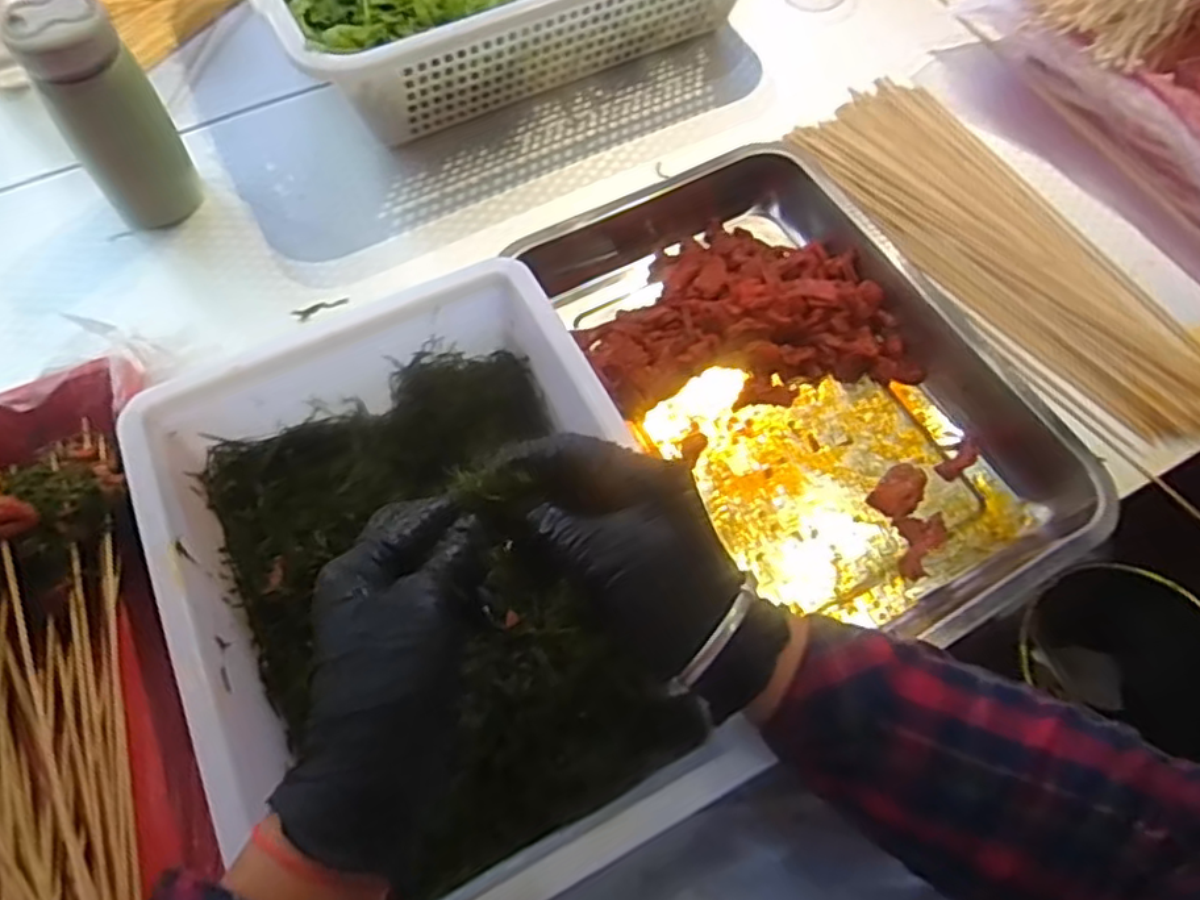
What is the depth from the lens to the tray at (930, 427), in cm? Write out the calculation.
Edge pixels: (613, 201), (1019, 607)
Real span across the line of sight ≈ 38.7 cm
Span in the image = √((1019 − 613)² + (607 − 201)²) = 574 px
Focal length ≈ 810 px
Depth = focal length × real span / span in the image = 810 × 38.7 / 574 = 54.6 cm
